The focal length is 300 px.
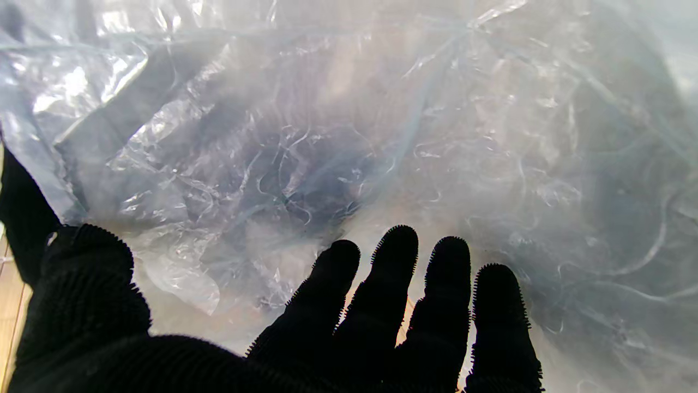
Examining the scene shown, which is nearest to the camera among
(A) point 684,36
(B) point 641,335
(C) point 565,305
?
(A) point 684,36

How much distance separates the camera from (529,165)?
11.5 centimetres

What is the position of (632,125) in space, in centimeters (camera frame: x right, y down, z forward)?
(8.5, -2.4, 8.5)

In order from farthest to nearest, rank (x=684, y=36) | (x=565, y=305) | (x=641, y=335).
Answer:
1. (x=565, y=305)
2. (x=641, y=335)
3. (x=684, y=36)

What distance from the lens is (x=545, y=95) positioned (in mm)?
106

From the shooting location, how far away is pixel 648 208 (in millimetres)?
86

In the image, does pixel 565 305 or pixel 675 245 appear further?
pixel 565 305

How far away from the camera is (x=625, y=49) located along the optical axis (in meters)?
0.083

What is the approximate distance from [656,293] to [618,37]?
7.6cm

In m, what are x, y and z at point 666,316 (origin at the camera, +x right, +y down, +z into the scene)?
(0.096, 0.032, 0.086)

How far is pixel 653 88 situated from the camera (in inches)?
3.13

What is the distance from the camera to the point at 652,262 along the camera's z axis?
87 millimetres

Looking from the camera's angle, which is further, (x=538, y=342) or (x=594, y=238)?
(x=538, y=342)

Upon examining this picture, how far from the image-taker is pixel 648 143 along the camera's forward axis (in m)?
0.083

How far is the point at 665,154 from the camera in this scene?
0.262 ft

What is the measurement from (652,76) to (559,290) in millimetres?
78

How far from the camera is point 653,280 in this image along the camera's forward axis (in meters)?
0.087

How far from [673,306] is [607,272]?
18mm

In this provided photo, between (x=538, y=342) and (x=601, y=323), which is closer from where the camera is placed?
(x=601, y=323)

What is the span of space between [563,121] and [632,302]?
62 mm

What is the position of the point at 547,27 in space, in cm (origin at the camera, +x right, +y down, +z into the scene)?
(7.1, -6.1, 10.1)
